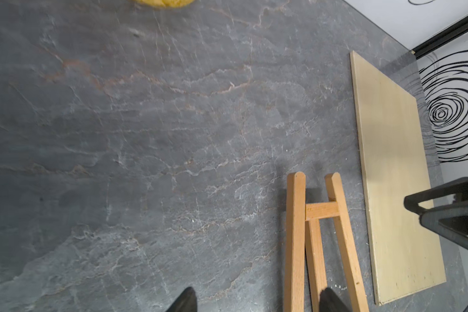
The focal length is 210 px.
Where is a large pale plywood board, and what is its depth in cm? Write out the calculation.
Position in the image: (407, 262)
Opposite edges: (385, 76), (411, 293)
Size in pixels = sqrt((411 - 385)^2 + (293 - 76)^2) = 219 px
Actual size ≈ 44.5 cm
Distance = focal length * actual size / size in pixels = 210 * 44.5 / 219 = 42.7 cm
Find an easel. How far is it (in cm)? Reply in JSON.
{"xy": [304, 215], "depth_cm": 24.7}
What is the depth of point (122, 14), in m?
0.202
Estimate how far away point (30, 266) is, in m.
0.141
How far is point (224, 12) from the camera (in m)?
0.273
